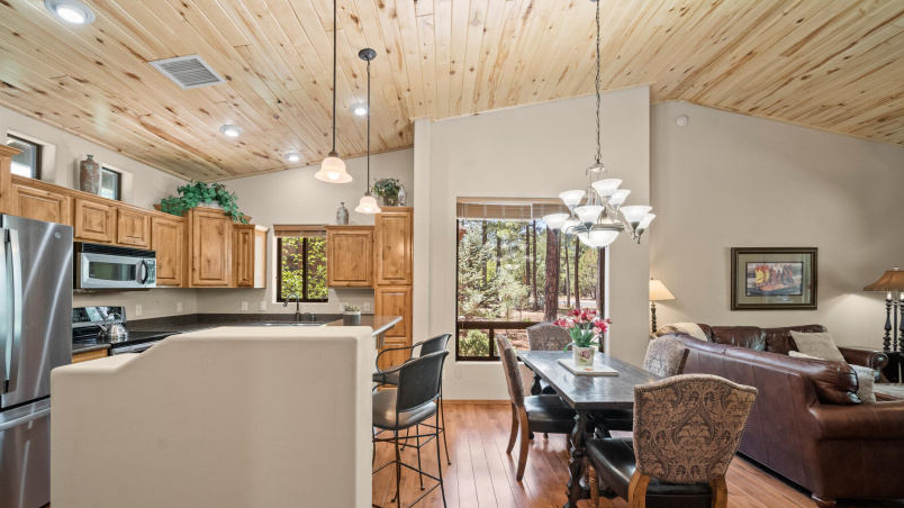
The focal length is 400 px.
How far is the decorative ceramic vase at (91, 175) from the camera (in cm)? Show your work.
Edge pixels: (91, 154), (89, 193)
Real size ≈ 33.1 cm
Size in pixels = √((91 − 89)² + (193 − 154)²) = 39 px
Distance = focal length × real size ÷ size in pixels = 400 × 33.1 ÷ 39 = 339.5 cm
